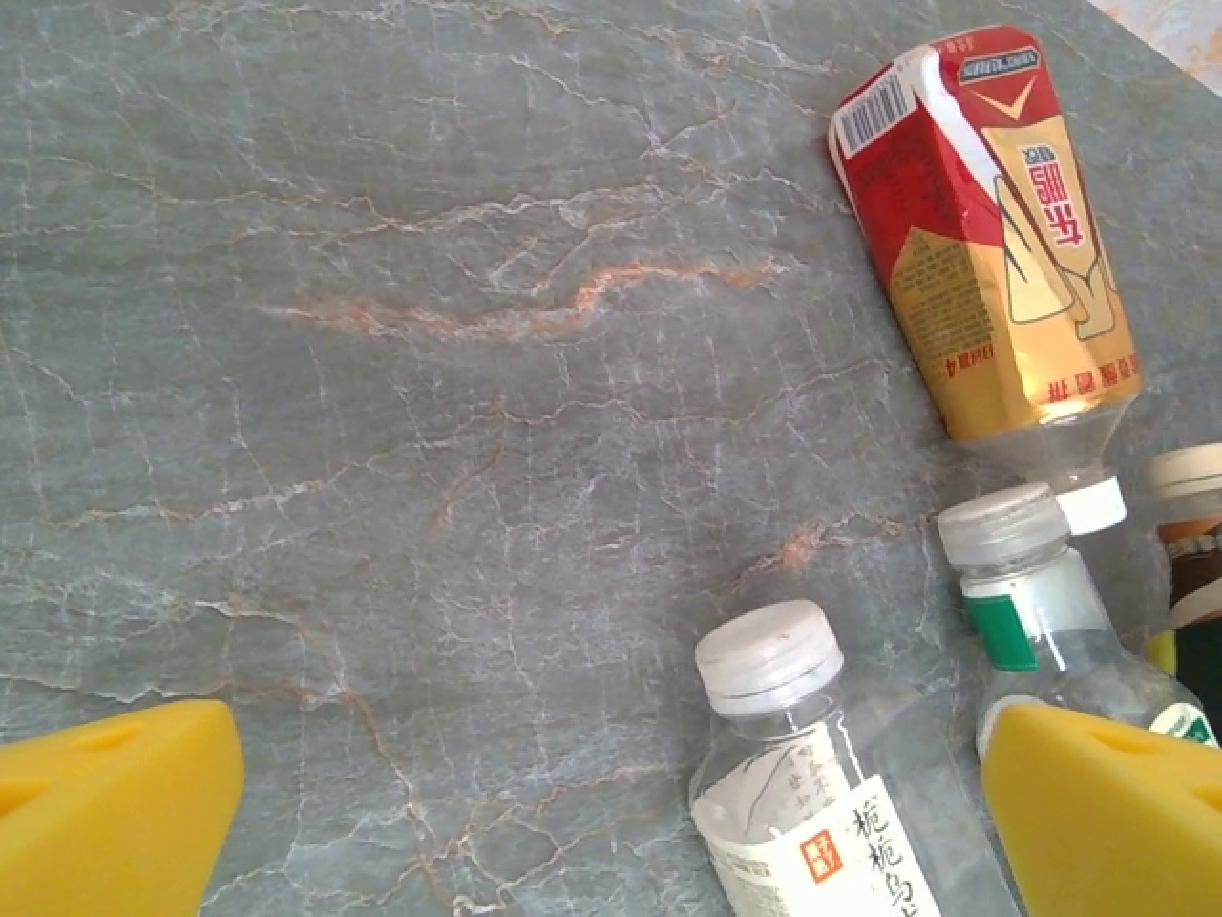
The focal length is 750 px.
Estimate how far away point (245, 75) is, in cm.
20.9
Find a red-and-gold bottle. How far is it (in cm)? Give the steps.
Position in the image: (993, 230)
Edges: (920, 47), (1062, 509)
Span in pixels = sqrt((1062 - 920)**2 + (509 - 47)**2) = 483 px
Real span ~ 16.9 cm
Distance = focal length * real span / span in pixels = 750 * 16.9 / 483 = 26.2 cm
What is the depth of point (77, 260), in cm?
18.4
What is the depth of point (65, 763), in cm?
7.3
